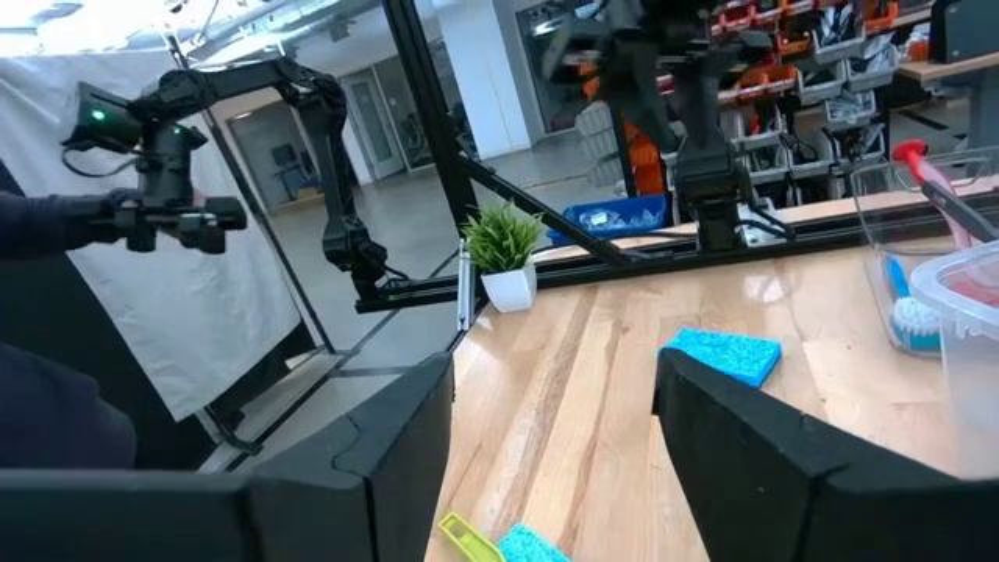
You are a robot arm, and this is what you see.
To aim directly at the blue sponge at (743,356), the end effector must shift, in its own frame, down.
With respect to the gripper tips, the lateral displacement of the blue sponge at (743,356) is 221 mm right.
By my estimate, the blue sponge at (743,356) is 483 mm from the camera.
